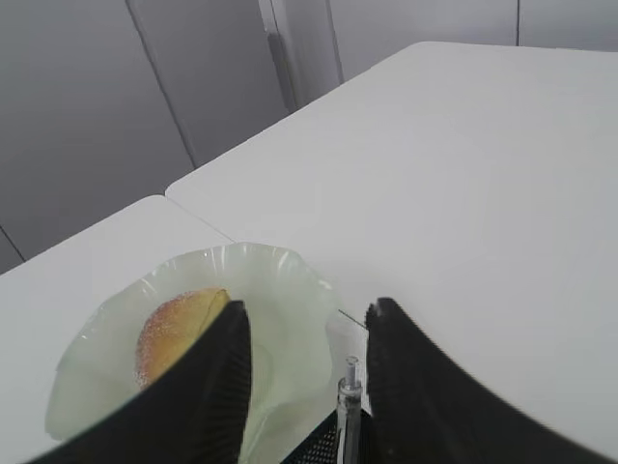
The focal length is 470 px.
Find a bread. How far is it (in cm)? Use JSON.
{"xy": [181, 319], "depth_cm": 37.6}
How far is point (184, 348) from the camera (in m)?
0.36
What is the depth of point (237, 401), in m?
0.10
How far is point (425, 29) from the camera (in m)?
1.00
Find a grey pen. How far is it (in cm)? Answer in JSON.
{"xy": [351, 389], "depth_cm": 22.3}
